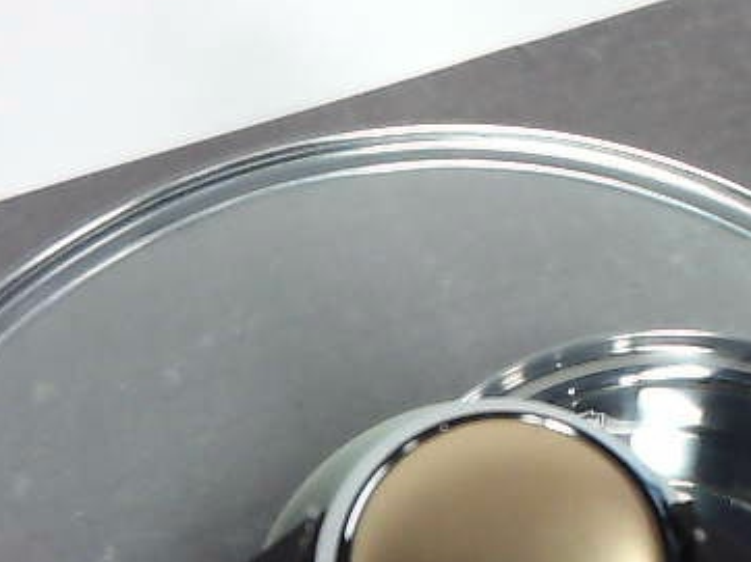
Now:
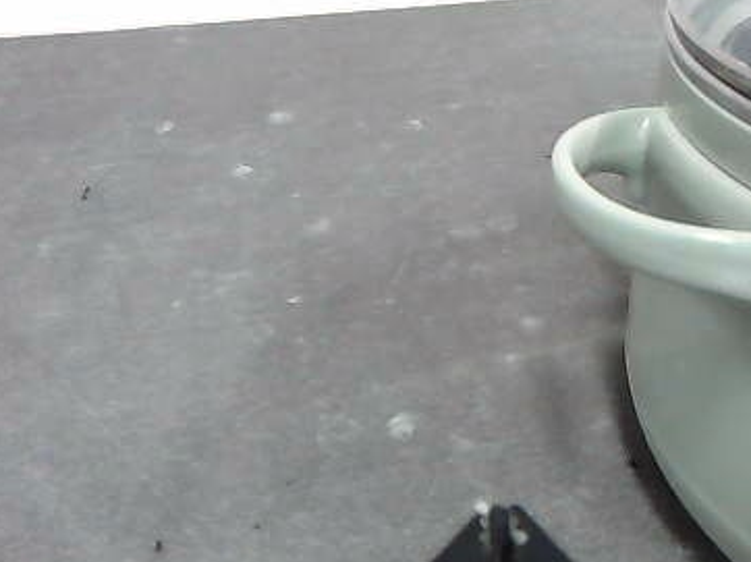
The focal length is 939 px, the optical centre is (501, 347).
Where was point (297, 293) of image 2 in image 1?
out of view
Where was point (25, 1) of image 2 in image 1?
out of view
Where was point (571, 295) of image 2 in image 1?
out of view
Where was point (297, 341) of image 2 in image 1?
out of view
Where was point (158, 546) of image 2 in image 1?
out of view
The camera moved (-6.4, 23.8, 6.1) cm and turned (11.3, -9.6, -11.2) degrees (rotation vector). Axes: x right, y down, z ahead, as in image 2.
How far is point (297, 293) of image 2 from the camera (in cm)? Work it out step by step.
In image 1: out of view, so can't triangulate
Depth ≈ 39.5 cm
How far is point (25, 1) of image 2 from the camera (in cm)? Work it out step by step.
In image 1: out of view, so can't triangulate
Depth ≈ 67.5 cm
